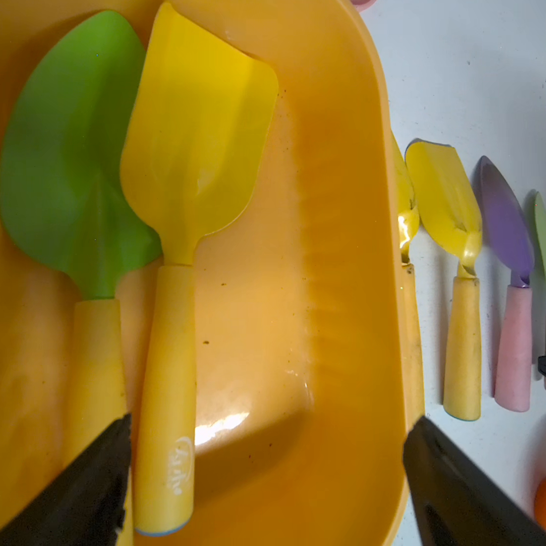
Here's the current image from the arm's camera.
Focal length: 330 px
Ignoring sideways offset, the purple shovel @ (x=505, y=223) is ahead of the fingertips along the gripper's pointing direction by 8 in.
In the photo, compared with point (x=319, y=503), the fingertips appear higher.
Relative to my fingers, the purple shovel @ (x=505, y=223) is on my right.
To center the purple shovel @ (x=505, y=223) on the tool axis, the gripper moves 8 in right and 1 in down.
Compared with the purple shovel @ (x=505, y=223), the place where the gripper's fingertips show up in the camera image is lower.
